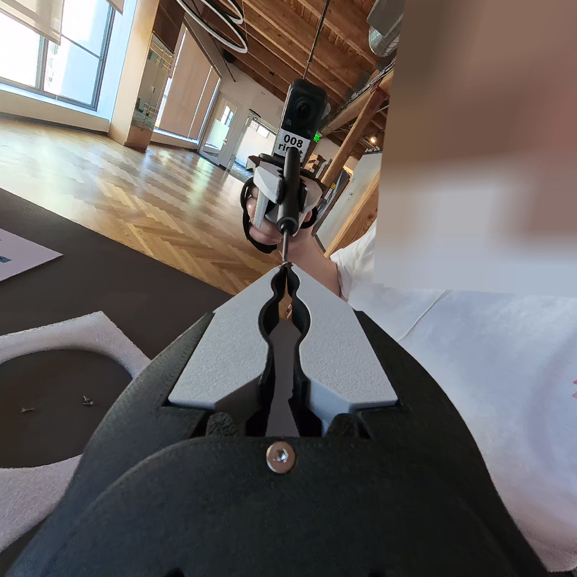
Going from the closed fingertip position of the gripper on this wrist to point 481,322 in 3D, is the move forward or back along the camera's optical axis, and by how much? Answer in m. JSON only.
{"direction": "forward", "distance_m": 0.083}

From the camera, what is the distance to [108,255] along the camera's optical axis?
12.48 inches

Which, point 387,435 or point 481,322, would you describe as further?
point 481,322

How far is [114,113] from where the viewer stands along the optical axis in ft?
15.475

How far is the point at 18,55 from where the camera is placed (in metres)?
3.153

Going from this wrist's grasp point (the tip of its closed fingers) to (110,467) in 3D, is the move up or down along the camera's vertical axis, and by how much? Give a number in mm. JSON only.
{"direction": "down", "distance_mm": 53}

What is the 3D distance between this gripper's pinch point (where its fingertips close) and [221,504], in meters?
0.122

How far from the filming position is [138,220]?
106.50 inches

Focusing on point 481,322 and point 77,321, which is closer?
point 77,321

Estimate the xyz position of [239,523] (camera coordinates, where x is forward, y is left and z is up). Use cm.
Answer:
(4.2, 0.8, -4.1)

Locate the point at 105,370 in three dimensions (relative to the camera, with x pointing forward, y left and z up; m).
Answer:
(0.199, 0.150, -0.068)

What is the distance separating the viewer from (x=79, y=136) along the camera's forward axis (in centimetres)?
399.3

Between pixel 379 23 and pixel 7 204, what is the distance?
324.2 cm

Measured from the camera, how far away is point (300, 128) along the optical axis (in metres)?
0.289

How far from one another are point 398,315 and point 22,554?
1.052ft

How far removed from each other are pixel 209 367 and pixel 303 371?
29mm

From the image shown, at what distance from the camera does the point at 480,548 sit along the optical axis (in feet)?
0.128

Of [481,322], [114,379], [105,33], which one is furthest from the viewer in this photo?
[105,33]

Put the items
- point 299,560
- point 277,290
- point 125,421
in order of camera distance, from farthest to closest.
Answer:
1. point 277,290
2. point 125,421
3. point 299,560

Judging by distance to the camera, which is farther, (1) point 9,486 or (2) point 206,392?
(1) point 9,486

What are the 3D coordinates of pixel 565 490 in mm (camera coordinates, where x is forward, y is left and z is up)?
(179, -205, -150)

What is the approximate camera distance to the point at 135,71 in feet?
14.538

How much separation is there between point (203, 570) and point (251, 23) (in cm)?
695.3

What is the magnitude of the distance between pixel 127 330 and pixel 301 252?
0.253 meters

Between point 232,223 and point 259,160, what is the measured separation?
440.6cm

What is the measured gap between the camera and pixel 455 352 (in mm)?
246

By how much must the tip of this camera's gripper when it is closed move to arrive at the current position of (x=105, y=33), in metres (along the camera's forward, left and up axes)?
(3.963, 3.118, 4.321)
